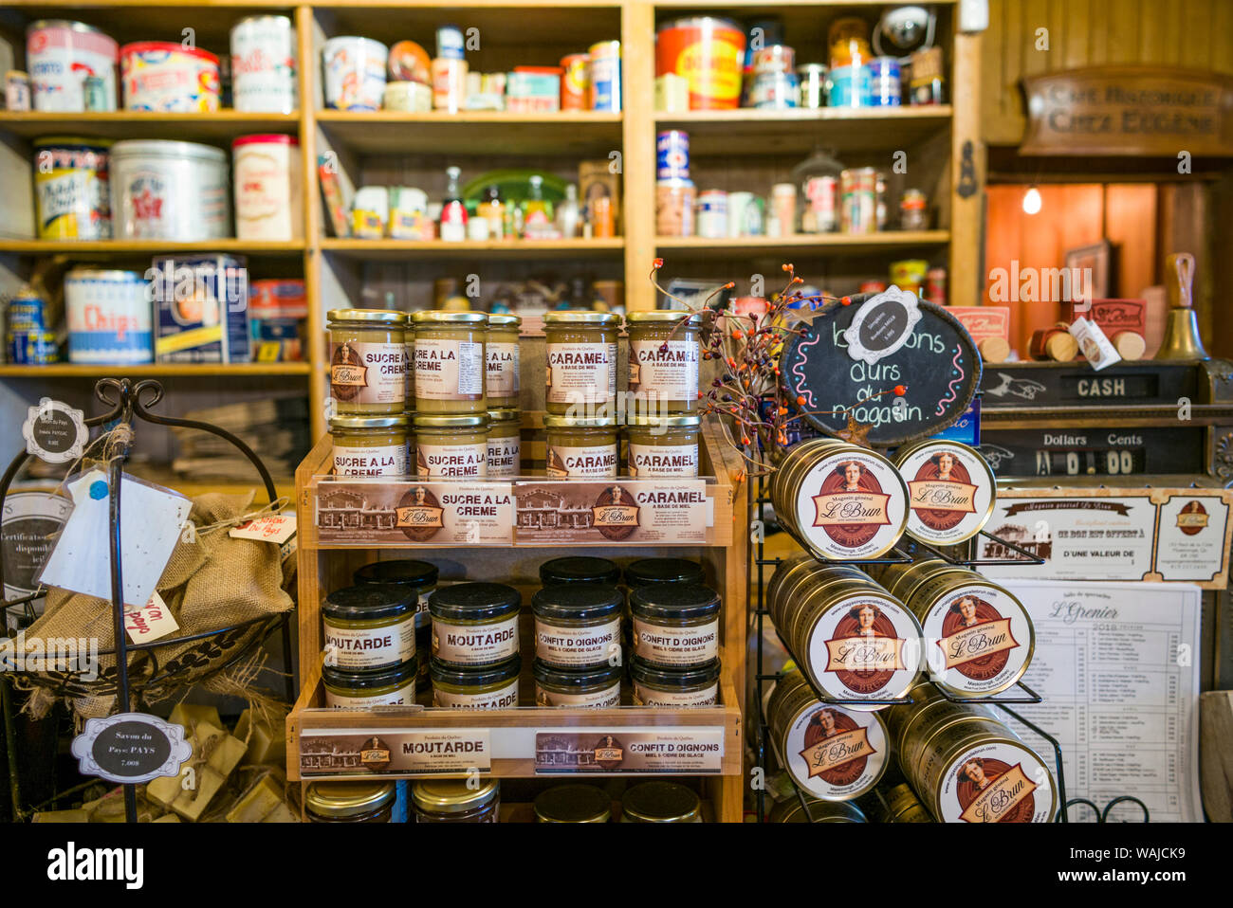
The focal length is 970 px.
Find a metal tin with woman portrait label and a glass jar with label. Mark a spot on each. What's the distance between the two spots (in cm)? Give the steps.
Metal tin with woman portrait label: at (946, 490), depth ≈ 87.4 cm
Glass jar with label: at (368, 361), depth ≈ 84.9 cm
Difference in the image plane ≈ 52.8 cm
Depth difference = 87.4 - 84.9 = 2.5 cm
Distance = sqrt(difference in the image plane^2 + depth difference^2) = sqrt(52.8^2 + 2.5^2) = 52.9 cm
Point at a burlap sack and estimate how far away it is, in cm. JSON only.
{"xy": [193, 601], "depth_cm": 90.5}
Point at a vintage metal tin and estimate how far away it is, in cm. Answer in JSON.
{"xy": [169, 191], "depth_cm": 153.0}
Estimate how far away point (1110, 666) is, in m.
1.09
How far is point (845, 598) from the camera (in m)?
0.82
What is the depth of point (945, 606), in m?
0.85
